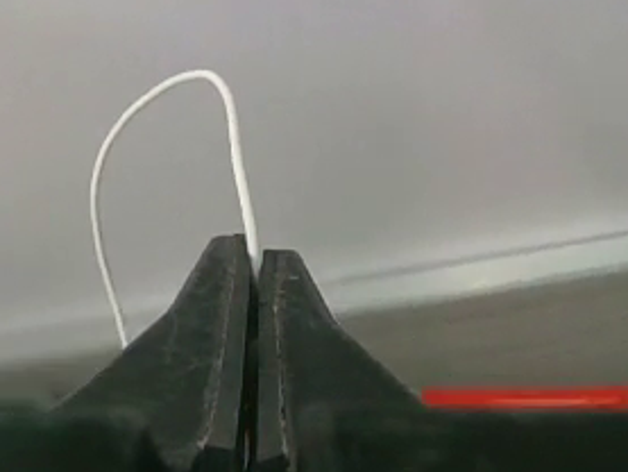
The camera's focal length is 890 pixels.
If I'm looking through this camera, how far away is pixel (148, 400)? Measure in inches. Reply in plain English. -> The distance from the camera to pixel (148, 400) is 3.2 inches.
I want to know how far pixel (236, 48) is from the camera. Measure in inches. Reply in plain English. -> The camera's distance to pixel (236, 48) comes out to 18.4 inches.
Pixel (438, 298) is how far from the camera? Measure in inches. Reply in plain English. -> Seen from the camera, pixel (438, 298) lies at a depth of 25.7 inches.
